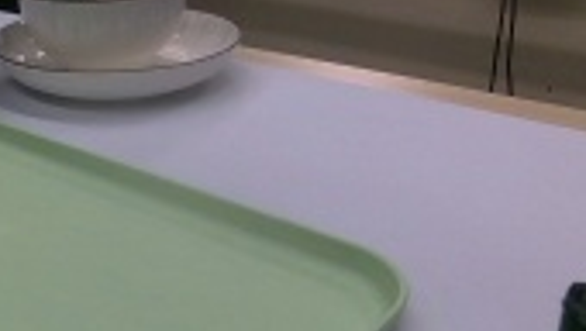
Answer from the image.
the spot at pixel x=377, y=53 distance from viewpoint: 174.5 cm.
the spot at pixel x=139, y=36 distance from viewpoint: 50.3 cm.
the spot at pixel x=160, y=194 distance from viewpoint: 35.6 cm.
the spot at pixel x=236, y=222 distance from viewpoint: 33.7 cm.
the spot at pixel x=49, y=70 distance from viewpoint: 46.8 cm.
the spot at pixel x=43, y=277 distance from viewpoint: 29.3 cm.
